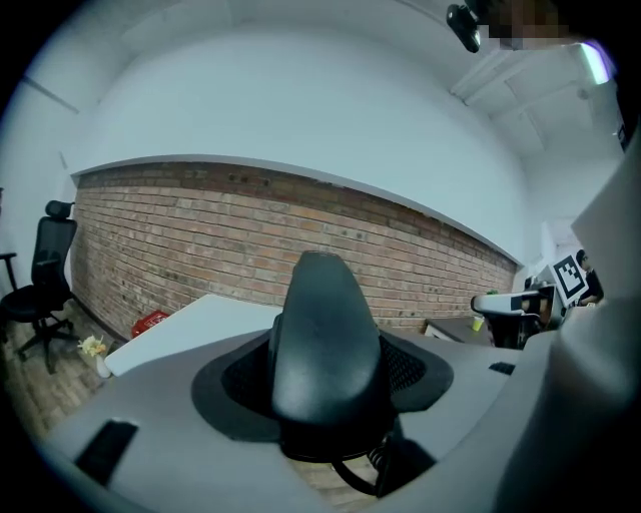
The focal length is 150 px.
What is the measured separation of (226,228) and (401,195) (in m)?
0.853

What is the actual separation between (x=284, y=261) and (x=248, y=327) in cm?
33.6

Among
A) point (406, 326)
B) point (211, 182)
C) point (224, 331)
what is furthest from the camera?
point (406, 326)

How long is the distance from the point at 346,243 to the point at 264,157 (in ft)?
1.784

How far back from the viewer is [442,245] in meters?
0.857

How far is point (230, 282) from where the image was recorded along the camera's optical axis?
0.681 metres

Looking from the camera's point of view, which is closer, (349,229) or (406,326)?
(349,229)

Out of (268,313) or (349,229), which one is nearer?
(268,313)

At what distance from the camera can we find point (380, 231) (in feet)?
2.559

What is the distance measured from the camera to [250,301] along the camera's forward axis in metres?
0.701

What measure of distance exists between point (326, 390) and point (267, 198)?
758mm

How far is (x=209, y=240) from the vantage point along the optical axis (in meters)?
0.652

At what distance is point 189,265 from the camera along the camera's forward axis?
0.640 metres

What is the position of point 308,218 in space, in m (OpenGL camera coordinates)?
(-0.058, 0.180, -0.721)

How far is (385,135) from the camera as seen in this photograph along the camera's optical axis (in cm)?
60.3

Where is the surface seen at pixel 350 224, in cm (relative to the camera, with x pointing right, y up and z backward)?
(14.9, 15.8, -75.3)

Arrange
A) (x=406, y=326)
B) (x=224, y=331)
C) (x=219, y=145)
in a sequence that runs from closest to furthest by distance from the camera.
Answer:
(x=224, y=331) → (x=219, y=145) → (x=406, y=326)

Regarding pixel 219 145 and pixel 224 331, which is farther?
pixel 219 145

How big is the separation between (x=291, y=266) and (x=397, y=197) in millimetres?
615

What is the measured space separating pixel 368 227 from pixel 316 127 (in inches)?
21.48

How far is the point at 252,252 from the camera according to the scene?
691 mm

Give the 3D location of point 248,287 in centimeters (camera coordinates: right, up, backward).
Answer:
(-35.5, -15.4, -69.7)

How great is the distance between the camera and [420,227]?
81.8cm
